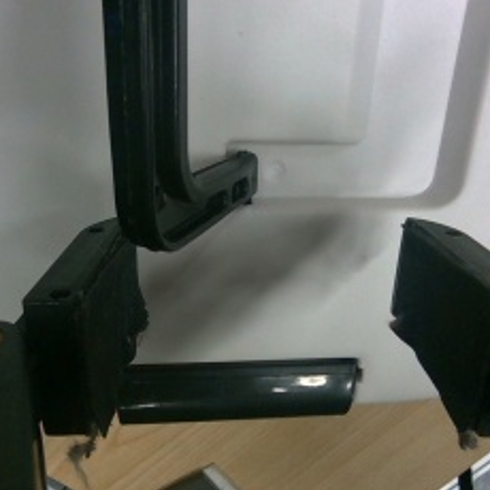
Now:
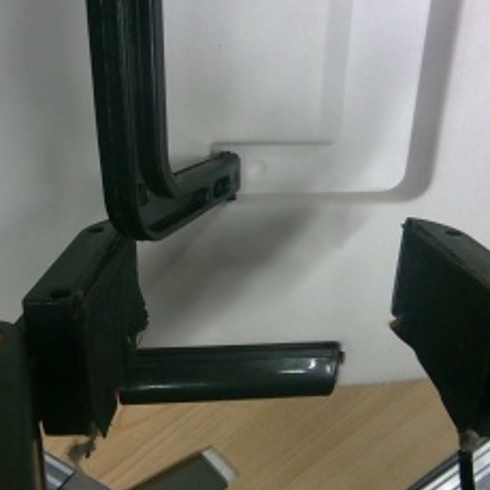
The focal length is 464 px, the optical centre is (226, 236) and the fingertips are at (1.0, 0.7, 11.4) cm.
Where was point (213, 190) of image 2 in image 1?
[232, 194]
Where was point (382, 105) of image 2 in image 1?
[412, 103]
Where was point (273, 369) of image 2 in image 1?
[285, 387]
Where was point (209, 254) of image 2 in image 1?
[222, 264]
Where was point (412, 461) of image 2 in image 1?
[422, 478]
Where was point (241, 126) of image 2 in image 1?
[260, 124]
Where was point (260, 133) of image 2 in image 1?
[281, 131]
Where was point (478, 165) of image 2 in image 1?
out of view
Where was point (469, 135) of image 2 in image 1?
out of view
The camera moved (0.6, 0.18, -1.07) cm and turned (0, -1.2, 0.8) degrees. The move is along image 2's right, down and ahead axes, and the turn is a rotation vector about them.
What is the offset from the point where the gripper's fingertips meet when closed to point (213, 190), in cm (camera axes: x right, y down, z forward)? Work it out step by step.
Same point in image 1: (232, 194)
Lens distortion: small
Without the rotation = (232, 194) rotated by (0, 1.2, -0.8) degrees = (241, 194)
Disparity in x = 241 - 213 = 28 px
Pixels from centre = 241 - 226 = 15 px
Depth = (focal length × move right - pixels from centre × move ahead) / disparity = (464 × 0.6 - 15 × (-1.07)) / 28 = (278.4 - (-16.05)) / 28 = 294.45 / 28 = 10.5 cm
Right of the camera = (x - centre x) × depth / focal length = (213 - 226) × 10.5 / 464 = -0.3 cm
Down from the camera = (y - centre y) × depth / focal length = (190 - 236) × 10.5 / 464 = -1.0 cm
Offset = (right, down, depth) - fingertips = (-0.3, -1.0, 10.5) - (1.0, 0.7, 11.4) = (-1.3, -1.7, -0.9) cm
Between the fingers? no
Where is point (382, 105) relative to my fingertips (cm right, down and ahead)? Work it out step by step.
Same point in image 1: (412, 103)
Lens distortion: small
Without the rotation = (412, 103) rotated by (0, 1.2, -0.8) degrees = (421, 99)
Disparity in x = 421 - 382 = 39 px
Pixels from centre = 421 - 226 = 195 px
Depth = (focal length × move right - pixels from centre × move ahead) / disparity = (464 × 0.6 - 195 × (-1.07)) / 39 = (278.4 - (-208.65)) / 39 = 487.05 / 39 = 12.5 cm
Right of the camera = (x - centre x) × depth / focal length = (382 - 226) × 12.5 / 464 = 4.2 cm
Down from the camera = (y - centre y) × depth / focal length = (105 - 236) × 12.5 / 464 = -3.5 cm
Offset = (right, down, depth) - fingertips = (4.2, -3.5, 12.5) - (1.0, 0.7, 11.4) = (3.2, -4.2, 1.1) cm
Between the fingers? no
